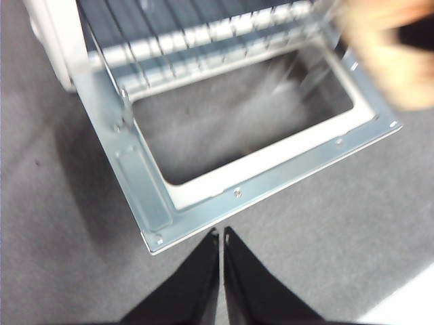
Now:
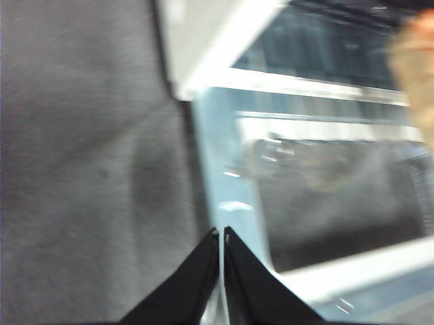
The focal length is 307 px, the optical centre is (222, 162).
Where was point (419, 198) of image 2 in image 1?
[327, 95]
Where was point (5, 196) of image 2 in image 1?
out of view
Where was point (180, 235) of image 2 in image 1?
[109, 187]
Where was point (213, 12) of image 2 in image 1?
[37, 26]
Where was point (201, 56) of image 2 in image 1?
[52, 57]
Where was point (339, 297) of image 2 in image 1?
[231, 187]
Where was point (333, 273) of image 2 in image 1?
[222, 172]
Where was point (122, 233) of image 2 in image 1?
[64, 198]
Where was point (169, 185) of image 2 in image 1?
[90, 156]
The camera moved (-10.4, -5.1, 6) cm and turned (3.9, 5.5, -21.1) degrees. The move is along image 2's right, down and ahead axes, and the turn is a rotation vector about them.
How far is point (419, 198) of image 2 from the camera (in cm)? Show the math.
Same point in image 1: (327, 95)
Lens distortion: small
Without the rotation = (327, 95) rotated by (-3.9, -5.5, 21.1) degrees = (307, 153)
Disparity in x = 307 - 419 = -112 px
Pixels from centre = 307 - 222 = 85 px
Depth = (focal length * move right - pixels from centre * move ahead) / disparity = (307 * (-10.4) - 85 * 6) / (-112) = (-3192.8 - 510) / (-112) = -3702.8 / (-112) = 33.1 cm
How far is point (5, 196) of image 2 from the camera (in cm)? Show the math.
Same point in image 1: out of view, so can't triangulate
Depth by eye: about 16.9 cm
